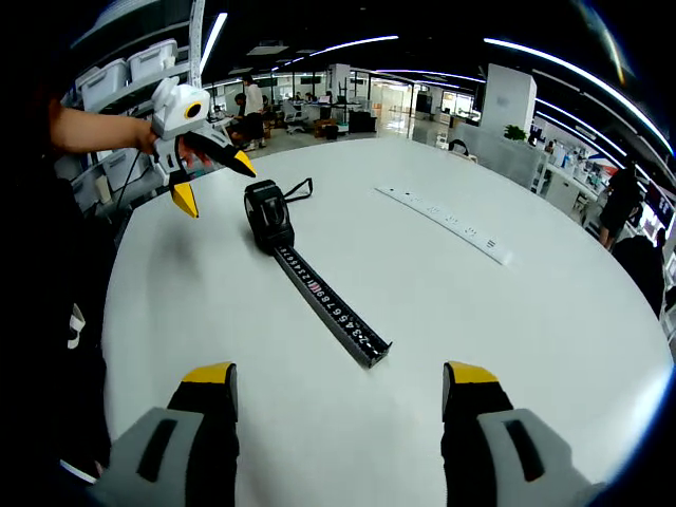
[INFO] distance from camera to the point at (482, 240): 33 centimeters
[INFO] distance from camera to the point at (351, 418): 15 centimeters
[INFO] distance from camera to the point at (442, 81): 404 centimeters
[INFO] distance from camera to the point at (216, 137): 25 centimeters
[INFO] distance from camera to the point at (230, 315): 22 centimeters
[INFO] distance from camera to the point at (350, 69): 432 centimeters
